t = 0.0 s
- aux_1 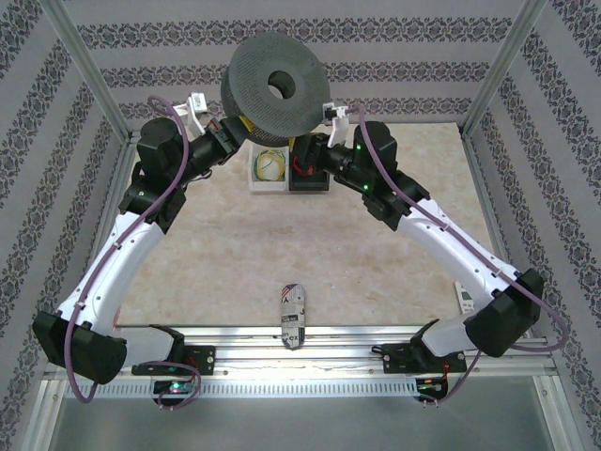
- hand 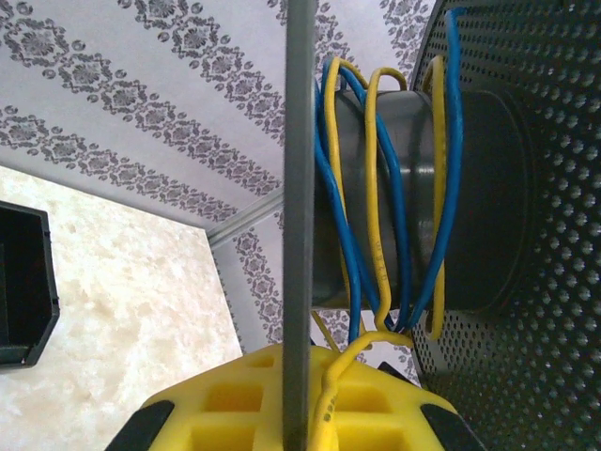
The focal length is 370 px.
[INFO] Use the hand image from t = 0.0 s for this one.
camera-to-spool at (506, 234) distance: 11 cm
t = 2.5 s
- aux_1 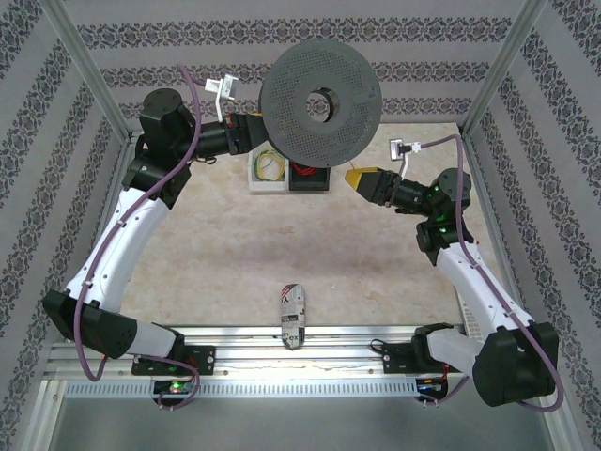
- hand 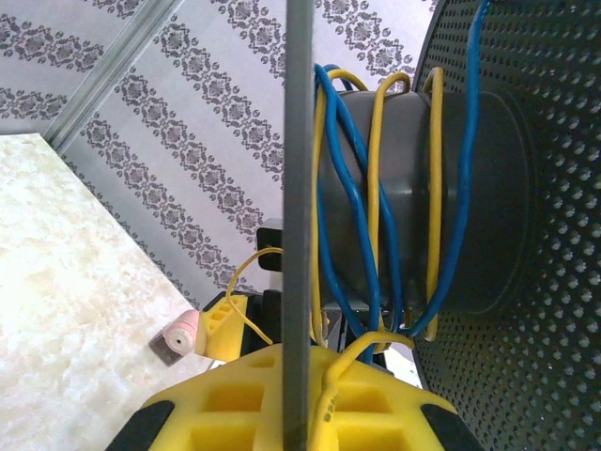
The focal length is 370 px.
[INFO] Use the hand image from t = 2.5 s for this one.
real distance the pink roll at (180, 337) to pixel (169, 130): 42 cm
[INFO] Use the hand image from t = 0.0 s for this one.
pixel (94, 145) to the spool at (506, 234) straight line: 61 cm
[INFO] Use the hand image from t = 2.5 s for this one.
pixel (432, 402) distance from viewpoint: 7 cm
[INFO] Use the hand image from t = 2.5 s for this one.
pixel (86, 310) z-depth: 59 cm
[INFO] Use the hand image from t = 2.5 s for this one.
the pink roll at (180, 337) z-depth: 62 cm
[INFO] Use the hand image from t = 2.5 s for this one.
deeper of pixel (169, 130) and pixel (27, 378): Pixel (169, 130)
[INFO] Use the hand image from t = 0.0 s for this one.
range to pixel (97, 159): 60 cm
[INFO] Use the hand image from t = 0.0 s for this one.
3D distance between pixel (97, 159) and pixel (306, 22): 65 cm
